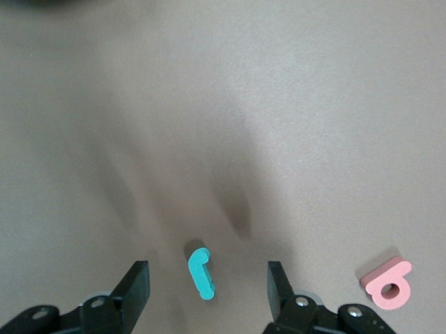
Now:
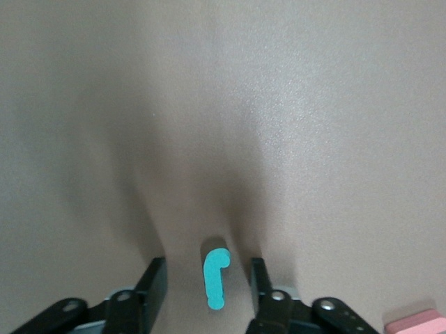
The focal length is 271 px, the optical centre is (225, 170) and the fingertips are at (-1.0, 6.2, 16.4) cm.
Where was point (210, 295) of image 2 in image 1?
[200, 288]
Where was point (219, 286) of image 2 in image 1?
[207, 279]
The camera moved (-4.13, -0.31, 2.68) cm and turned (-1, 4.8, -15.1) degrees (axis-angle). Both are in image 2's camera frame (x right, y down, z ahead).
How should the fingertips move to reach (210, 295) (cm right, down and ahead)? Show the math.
Same point in image 1: (200, 288)
Lens distortion: small
Corrected for the turn = (200, 288) rotated by (1, -4.8, 15.1) degrees = (148, 271)
Shift in x = 148 - 210 = -62 px
Pixels from centre = 148 - 225 = -77 px
Depth = (focal length * move right - pixels from centre * move ahead) / shift = (271 * (-4.13) - (-77) * 2.68) / (-62) = (-1119.23 - (-206.36)) / (-62) = -912.87 / (-62) = 14.7 cm
Right of the camera = (x - centre x) * depth / focal length = (210 - 225) * 14.7 / 271 = -0.8 cm
Down from the camera = (y - centre y) * depth / focal length = (295 - 170) * 14.7 / 271 = 6.8 cm
Offset = (right, down, depth) - fingertips = (-0.8, 6.8, 14.7) - (-1.0, 6.2, 16.4) = (0.2, 0.6, -1.7) cm
If I closed now, would that point be between the fingertips? yes
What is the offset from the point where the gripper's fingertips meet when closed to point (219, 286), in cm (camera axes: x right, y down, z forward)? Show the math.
Same point in image 1: (207, 279)
Lens distortion: small
Corrected for the turn = (207, 279) rotated by (1, -4.8, 15.1) degrees = (157, 264)
Shift in x = 157 - 219 = -62 px
Pixels from centre = 157 - 225 = -68 px
Depth = (focal length * move right - pixels from centre * move ahead) / shift = (271 * (-4.13) - (-68) * 2.68) / (-62) = (-1119.23 - (-182.24)) / (-62) = -936.99 / (-62) = 15.1 cm
Right of the camera = (x - centre x) * depth / focal length = (219 - 225) * 15.1 / 271 = -0.3 cm
Down from the camera = (y - centre y) * depth / focal length = (286 - 170) * 15.1 / 271 = 6.5 cm
Offset = (right, down, depth) - fingertips = (-0.3, 6.5, 15.1) - (-1.0, 6.2, 16.4) = (0.7, 0.3, -1.3) cm
If I closed now, would that point be between the fingertips? yes
